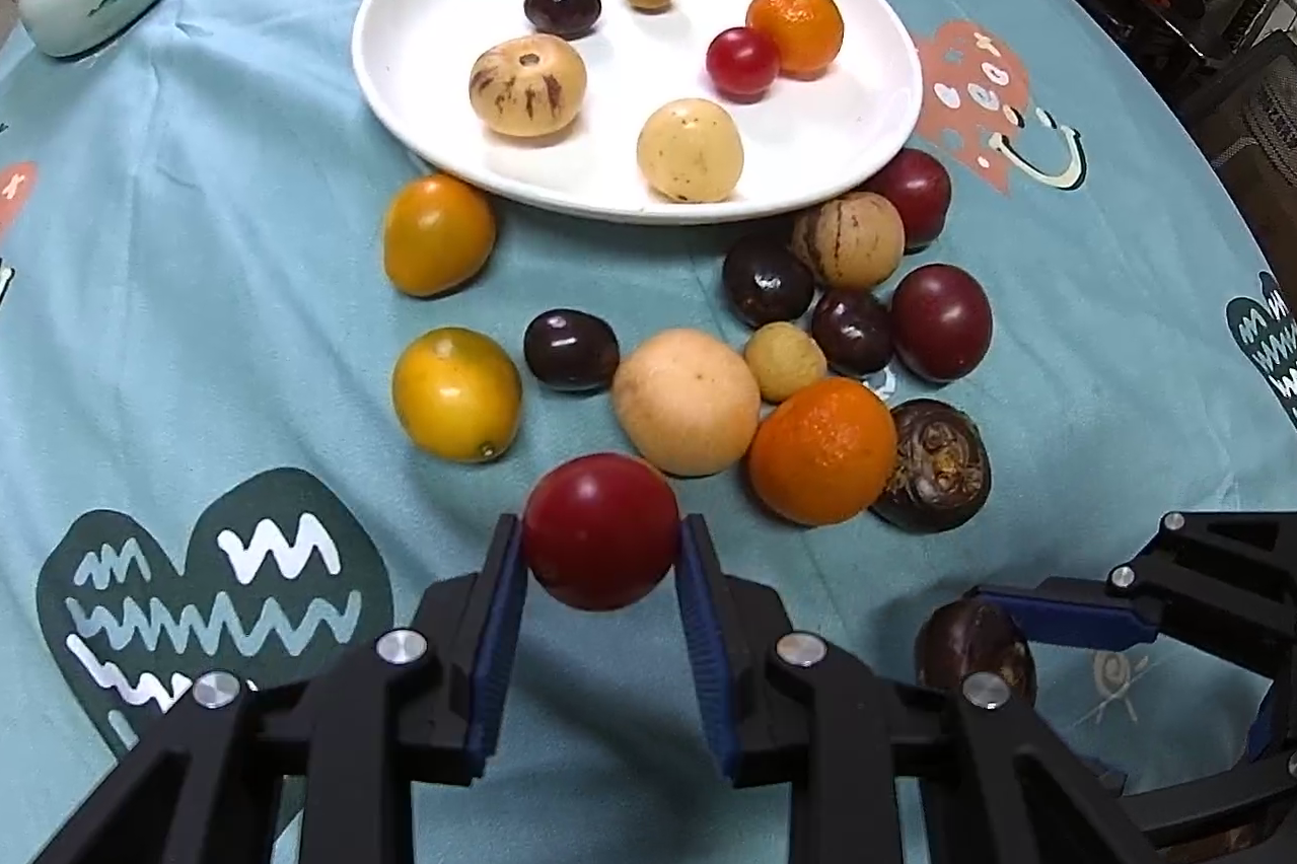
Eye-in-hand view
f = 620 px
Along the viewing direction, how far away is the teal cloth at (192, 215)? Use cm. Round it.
about 22 cm
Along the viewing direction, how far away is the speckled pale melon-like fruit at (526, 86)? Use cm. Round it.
about 21 cm
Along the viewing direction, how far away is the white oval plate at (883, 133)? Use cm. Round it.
about 22 cm
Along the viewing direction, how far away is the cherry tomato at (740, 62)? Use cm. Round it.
about 23 cm
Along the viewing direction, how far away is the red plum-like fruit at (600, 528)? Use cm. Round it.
about 11 cm
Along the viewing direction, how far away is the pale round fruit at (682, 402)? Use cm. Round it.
about 17 cm
